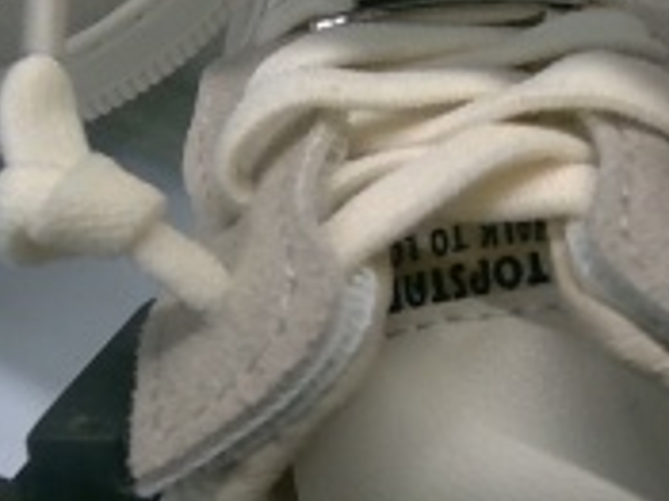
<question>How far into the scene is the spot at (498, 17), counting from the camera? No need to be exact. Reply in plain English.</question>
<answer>Seen from the camera, the spot at (498, 17) lies at a depth of 76 mm.</answer>
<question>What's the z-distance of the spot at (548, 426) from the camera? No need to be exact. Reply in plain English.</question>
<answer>The spot at (548, 426) is at a depth of 62 mm.</answer>
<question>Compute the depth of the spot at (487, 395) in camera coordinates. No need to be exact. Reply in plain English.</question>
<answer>The spot at (487, 395) has a depth from the camera of 64 mm.</answer>
